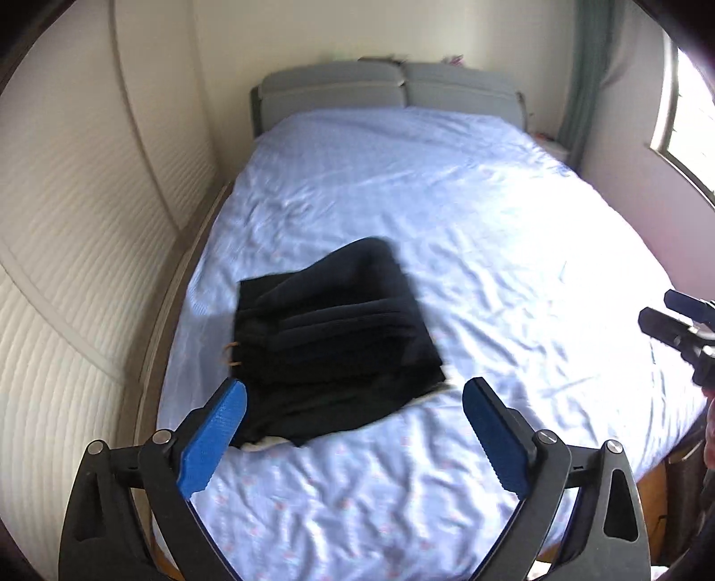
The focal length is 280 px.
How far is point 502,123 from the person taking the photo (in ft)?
4.221

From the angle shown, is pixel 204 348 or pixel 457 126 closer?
pixel 204 348

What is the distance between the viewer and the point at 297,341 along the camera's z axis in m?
0.311

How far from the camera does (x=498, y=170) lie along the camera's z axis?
0.914 meters

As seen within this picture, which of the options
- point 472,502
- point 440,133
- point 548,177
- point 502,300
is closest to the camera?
point 472,502

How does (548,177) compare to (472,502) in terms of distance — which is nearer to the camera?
(472,502)

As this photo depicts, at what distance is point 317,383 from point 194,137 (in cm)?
195.5

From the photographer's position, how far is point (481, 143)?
3.639 feet

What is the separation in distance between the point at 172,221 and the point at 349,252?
142.8cm

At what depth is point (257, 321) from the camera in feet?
1.116

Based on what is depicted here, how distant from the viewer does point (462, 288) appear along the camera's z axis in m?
0.538

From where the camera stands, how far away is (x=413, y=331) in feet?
0.993

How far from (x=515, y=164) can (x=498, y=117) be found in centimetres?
75.2

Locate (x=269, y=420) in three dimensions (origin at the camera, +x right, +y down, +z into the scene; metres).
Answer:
(-0.108, 0.150, 0.313)

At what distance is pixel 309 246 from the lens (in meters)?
0.637

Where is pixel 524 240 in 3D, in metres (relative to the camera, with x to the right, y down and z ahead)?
(0.465, -0.168, 0.633)

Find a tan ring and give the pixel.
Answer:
(231, 354)

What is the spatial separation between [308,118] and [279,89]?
1.306 feet
